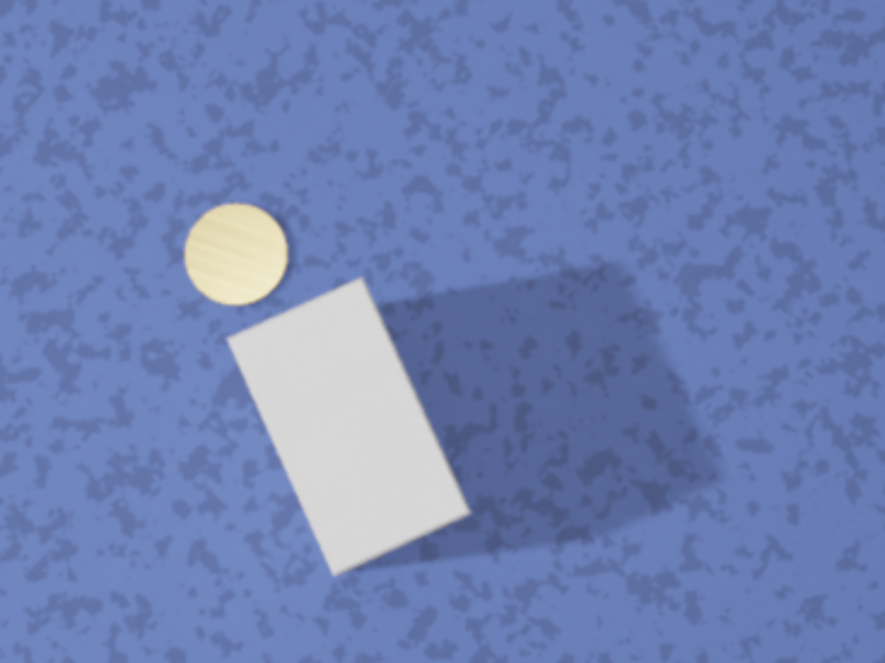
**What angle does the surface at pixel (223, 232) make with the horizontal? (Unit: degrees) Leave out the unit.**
0

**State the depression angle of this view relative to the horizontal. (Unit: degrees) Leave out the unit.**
83

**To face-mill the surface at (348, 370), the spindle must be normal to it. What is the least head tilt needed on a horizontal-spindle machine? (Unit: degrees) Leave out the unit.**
90

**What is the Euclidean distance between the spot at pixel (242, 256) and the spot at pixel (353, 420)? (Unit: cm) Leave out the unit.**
7

